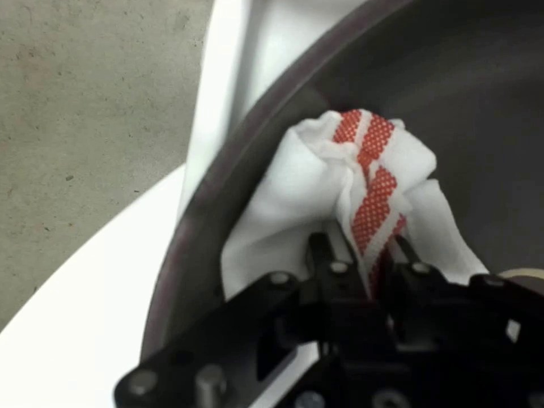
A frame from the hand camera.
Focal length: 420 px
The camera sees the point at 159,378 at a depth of 8.3 centimeters.
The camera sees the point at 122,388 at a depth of 8.0 centimeters.
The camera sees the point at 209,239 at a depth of 15.0 centimeters.
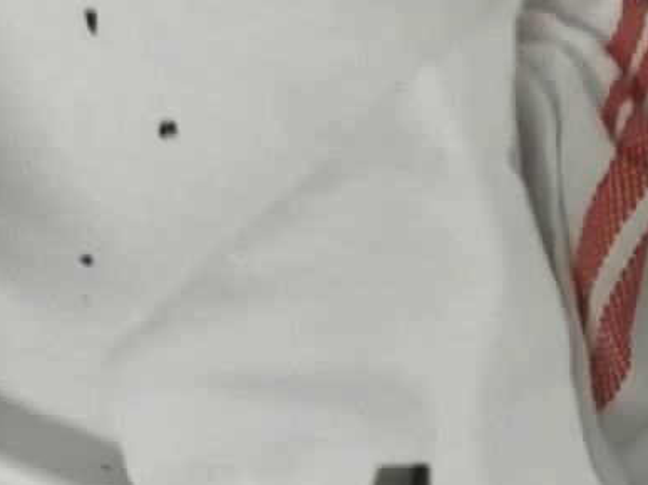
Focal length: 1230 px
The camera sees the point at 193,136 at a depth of 32.5 centimeters.
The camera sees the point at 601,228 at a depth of 25.6 centimeters.
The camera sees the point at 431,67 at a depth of 30.0 centimeters.
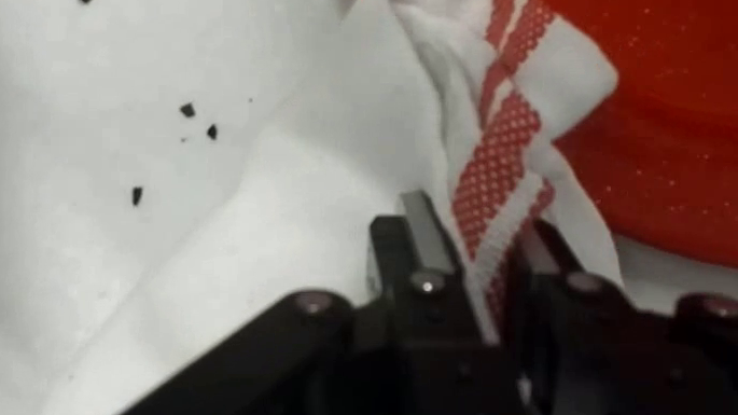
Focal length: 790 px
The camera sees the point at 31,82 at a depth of 22.0 centimeters.
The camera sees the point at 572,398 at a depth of 12.5 centimeters.
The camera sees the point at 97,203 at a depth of 21.9 centimeters.
